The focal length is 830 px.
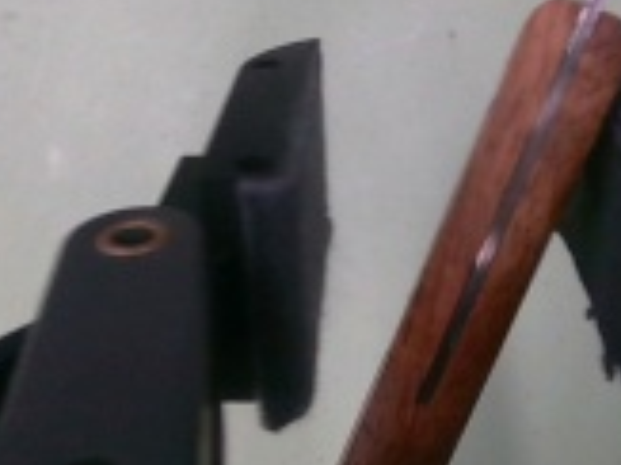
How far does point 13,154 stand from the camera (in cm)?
19.1

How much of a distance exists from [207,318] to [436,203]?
0.112 m

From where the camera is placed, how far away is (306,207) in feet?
0.300

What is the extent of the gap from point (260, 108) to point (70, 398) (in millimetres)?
46

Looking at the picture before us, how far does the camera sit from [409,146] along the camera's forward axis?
181mm

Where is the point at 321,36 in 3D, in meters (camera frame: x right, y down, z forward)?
(0.003, -0.046, 0.191)

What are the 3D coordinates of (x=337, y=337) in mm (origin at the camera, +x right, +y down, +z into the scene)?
(6, 21, 171)

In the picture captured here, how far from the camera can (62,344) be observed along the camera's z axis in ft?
0.221

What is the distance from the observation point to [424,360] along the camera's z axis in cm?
8.6

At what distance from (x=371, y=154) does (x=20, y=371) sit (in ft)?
0.408

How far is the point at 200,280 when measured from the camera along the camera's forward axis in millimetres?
74

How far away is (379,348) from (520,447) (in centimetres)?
3.4

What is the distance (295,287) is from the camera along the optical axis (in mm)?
87

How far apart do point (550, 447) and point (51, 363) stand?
0.392ft

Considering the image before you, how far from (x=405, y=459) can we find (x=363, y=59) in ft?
0.393

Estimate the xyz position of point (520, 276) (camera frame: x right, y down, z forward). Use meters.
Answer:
(0.022, 0.005, 0.086)

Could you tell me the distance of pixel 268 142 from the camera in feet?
0.296

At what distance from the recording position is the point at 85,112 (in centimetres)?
19.2
